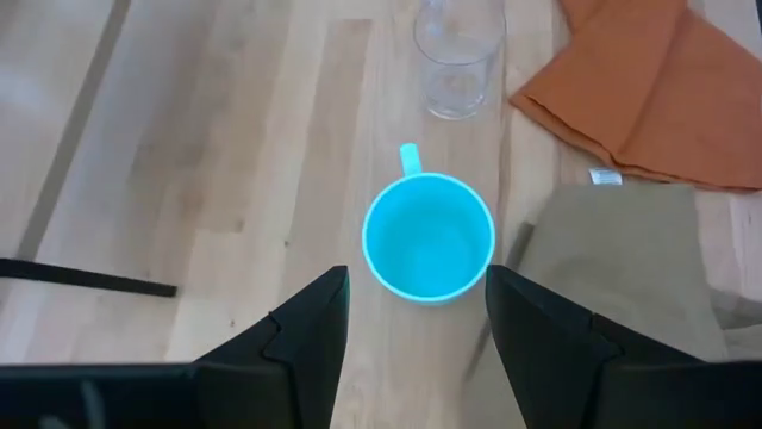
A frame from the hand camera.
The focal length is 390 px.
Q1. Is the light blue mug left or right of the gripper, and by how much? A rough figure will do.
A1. Right: 29 millimetres

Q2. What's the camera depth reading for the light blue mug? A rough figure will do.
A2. 330 millimetres

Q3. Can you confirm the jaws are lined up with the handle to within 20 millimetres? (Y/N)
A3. Y

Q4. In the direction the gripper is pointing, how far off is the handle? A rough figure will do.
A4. 186 millimetres

